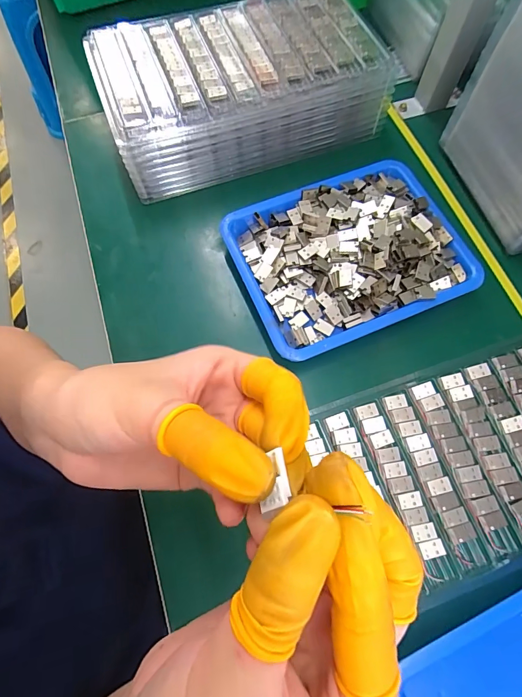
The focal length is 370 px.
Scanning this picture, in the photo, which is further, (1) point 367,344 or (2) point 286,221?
(2) point 286,221

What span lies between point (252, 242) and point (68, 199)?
4.548 ft

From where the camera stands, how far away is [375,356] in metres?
0.340

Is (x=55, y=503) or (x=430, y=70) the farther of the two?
(x=430, y=70)

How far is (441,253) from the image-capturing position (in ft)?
1.204

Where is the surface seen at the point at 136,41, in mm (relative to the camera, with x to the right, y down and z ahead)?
(-137, -337, 411)

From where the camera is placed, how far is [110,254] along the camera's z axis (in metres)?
0.399

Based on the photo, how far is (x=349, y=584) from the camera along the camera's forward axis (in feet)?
0.328

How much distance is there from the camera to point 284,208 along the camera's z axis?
39.3 centimetres

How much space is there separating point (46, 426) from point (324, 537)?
131 mm

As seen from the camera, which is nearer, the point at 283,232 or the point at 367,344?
the point at 367,344

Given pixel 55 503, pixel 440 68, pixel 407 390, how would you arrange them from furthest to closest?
pixel 440 68, pixel 407 390, pixel 55 503

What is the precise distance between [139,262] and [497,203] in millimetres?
379

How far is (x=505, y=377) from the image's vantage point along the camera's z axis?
1.113 feet

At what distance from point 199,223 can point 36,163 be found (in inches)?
58.02

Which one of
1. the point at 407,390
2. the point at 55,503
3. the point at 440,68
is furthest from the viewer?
the point at 440,68

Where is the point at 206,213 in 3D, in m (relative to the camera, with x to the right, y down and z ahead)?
(-0.060, -0.150, 0.417)

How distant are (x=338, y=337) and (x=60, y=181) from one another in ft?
5.090

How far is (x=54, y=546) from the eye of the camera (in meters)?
0.219

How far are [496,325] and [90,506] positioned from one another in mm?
373

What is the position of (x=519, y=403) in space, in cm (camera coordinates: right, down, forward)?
(22.9, 4.9, 33.2)

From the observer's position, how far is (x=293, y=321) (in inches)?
14.23

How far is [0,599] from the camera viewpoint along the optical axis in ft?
0.599
